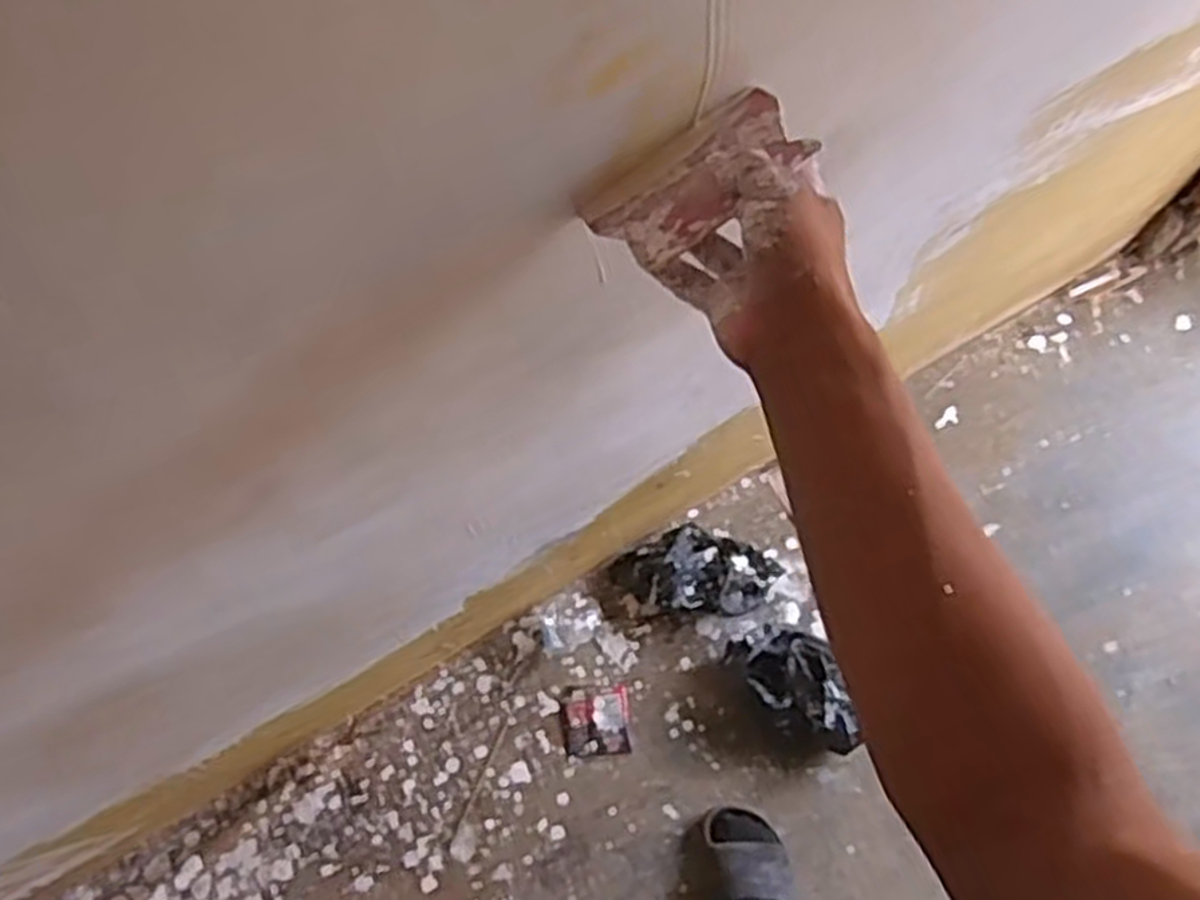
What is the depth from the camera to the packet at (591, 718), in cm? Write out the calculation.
Edge pixels: (559, 722), (629, 722)
Actual size across the view ≈ 9.6 cm
Size in the image = 629 − 559 = 70 px
Focal length ≈ 1000 px
Depth = focal length × actual size / size in the image = 1000 × 9.6 / 70 = 137.1 cm
